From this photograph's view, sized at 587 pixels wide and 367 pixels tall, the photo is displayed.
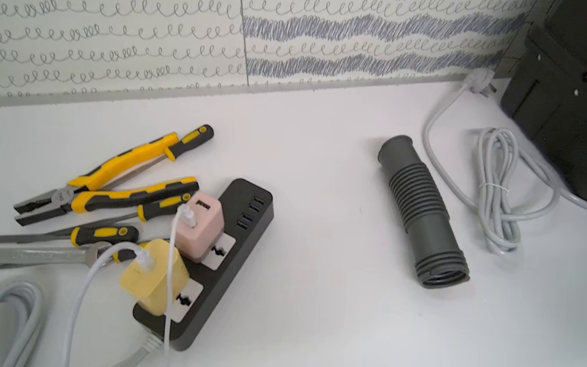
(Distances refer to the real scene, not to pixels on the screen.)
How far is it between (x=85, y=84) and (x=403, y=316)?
49.9cm

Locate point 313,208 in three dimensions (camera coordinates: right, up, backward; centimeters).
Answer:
(2.3, -2.7, -37.8)

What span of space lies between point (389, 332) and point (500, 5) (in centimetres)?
46.1

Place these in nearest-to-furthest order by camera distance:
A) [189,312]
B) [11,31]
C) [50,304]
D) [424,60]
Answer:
[189,312] < [50,304] < [11,31] < [424,60]

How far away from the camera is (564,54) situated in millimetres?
380

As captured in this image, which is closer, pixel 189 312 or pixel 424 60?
pixel 189 312

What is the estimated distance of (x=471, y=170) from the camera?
0.42 meters

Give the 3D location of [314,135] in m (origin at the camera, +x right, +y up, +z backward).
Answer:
(0.029, 0.057, -0.447)

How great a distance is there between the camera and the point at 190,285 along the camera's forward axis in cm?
28.9

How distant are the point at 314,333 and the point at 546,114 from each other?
0.39 meters

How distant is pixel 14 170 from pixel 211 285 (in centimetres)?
28.2

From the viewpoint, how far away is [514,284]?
0.33 metres

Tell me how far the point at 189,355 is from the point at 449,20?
0.52m

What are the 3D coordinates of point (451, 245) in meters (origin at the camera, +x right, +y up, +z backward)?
(0.150, -0.055, -0.307)

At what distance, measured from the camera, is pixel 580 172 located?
0.39m

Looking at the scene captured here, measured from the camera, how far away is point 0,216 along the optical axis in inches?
14.27

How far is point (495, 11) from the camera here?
492mm

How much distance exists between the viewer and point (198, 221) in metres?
0.27

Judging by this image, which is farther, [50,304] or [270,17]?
[270,17]

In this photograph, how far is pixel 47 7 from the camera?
0.42 meters

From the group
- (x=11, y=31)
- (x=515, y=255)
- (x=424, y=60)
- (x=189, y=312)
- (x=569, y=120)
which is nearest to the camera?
(x=189, y=312)

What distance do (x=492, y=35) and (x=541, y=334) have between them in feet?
1.36

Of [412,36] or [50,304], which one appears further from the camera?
[412,36]
